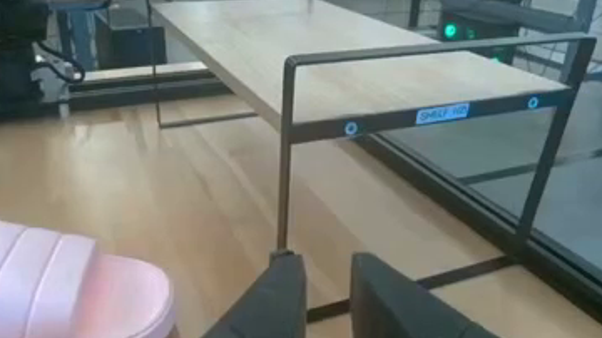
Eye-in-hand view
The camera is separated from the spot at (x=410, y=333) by 0.070 m.
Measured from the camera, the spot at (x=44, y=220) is 0.458 m away.
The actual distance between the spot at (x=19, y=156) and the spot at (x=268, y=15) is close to 0.304 m.
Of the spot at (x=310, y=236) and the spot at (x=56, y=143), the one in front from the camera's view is the spot at (x=310, y=236).
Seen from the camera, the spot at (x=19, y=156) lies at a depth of 0.568 m.
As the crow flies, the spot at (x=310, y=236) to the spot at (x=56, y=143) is 0.334 m.
